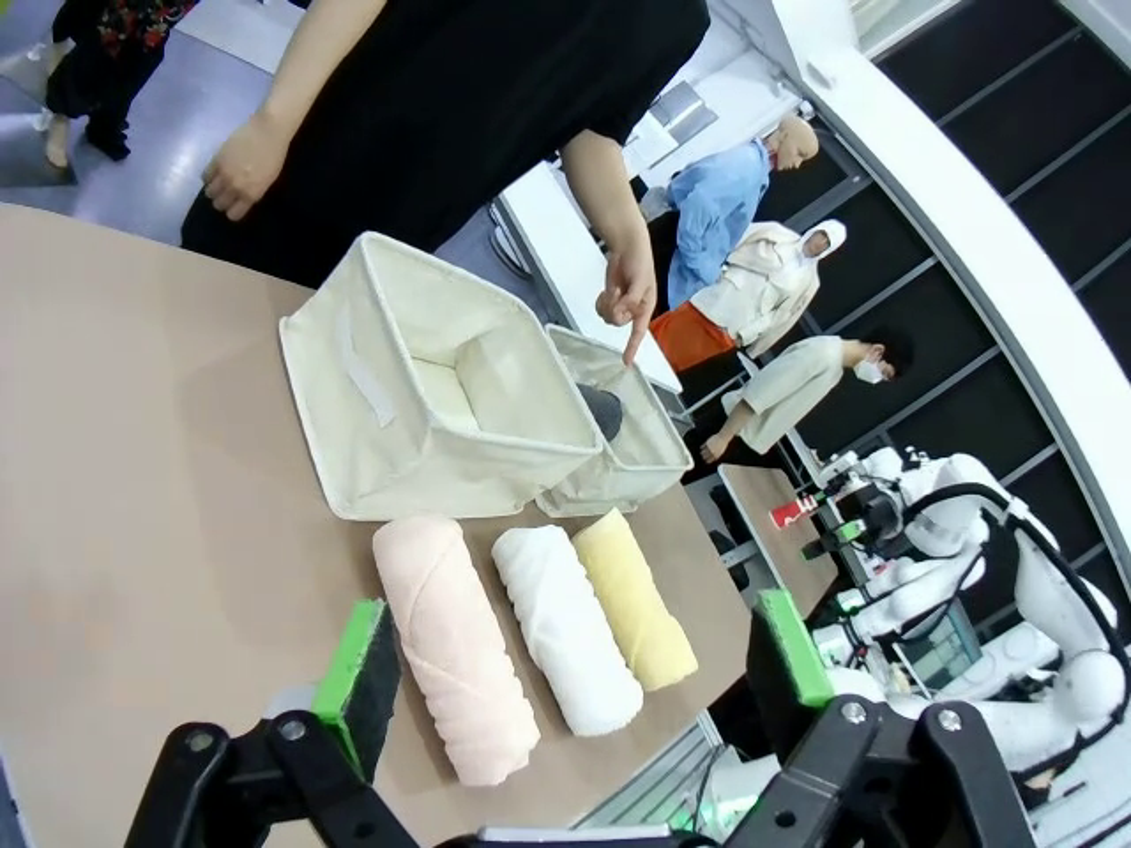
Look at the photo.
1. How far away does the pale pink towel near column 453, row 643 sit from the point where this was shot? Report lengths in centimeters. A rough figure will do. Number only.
45
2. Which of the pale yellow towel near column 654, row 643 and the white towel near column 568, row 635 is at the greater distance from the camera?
pale yellow towel
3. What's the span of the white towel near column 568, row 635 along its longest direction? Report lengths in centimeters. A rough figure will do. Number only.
21
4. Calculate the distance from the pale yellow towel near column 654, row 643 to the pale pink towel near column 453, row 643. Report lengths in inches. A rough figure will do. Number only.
12
